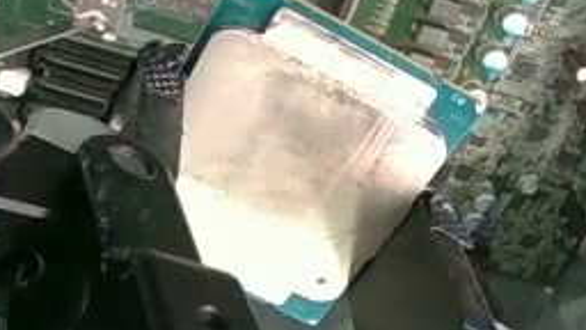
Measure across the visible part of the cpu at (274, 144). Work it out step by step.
Actual span ~ 4.2 cm
Opposite edges: (183, 93), (402, 218)
Apparent span = sqrt((402 - 183)**2 + (218 - 93)**2) = 252 px
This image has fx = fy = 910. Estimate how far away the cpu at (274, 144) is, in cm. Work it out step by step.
Depth = focal length * actual span / apparent span = 910 * 4.2 / 252 = 15.2 cm
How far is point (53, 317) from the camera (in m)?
0.105
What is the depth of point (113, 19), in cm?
29.8
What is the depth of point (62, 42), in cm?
30.6
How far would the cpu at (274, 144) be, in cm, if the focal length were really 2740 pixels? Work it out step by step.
Depth = focal length * actual span / apparent span = 2740 * 4.2 / 252 = 45.7 cm
